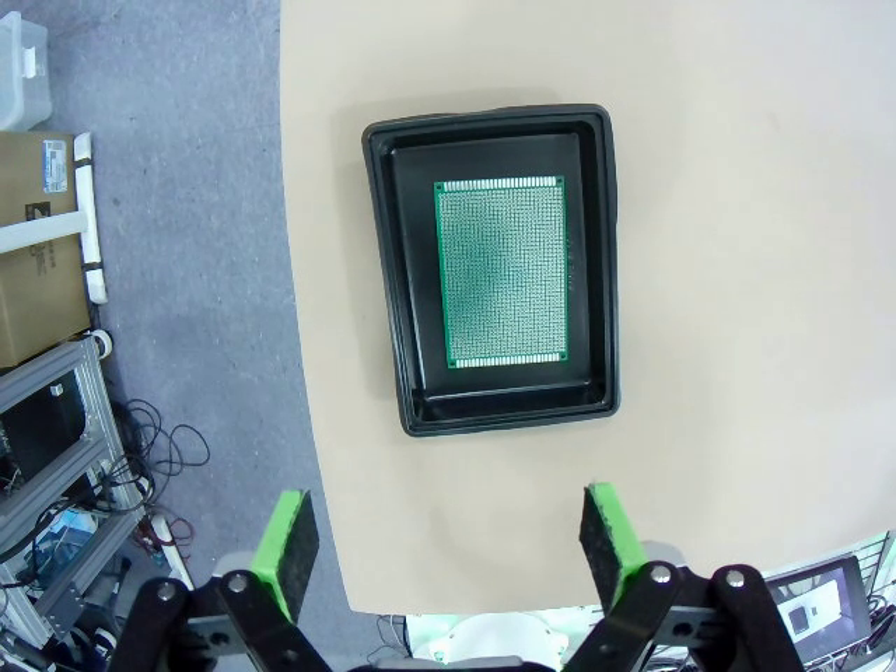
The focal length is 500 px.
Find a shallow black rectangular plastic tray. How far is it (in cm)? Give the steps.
Position in the image: (415, 153)
Endpoints: (383, 280), (614, 257)
Span in the image = √((614 - 383)² + (280 - 257)²) = 232 px
Actual span ≈ 13.5 cm
Distance from the camera = focal length · actual span / span in the image = 500 · 13.5 / 232 = 29.1 cm
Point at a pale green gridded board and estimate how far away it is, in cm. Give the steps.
Position in the image: (501, 227)
Endpoints: (498, 180), (509, 364)
Span in the image = √((509 - 498)² + (364 - 180)²) = 184 px
Actual span ≈ 11.9 cm
Distance from the camera = focal length · actual span / span in the image = 500 · 11.9 / 184 = 32.3 cm
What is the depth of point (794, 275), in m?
0.308
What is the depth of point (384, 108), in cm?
28.3
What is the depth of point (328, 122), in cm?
28.6
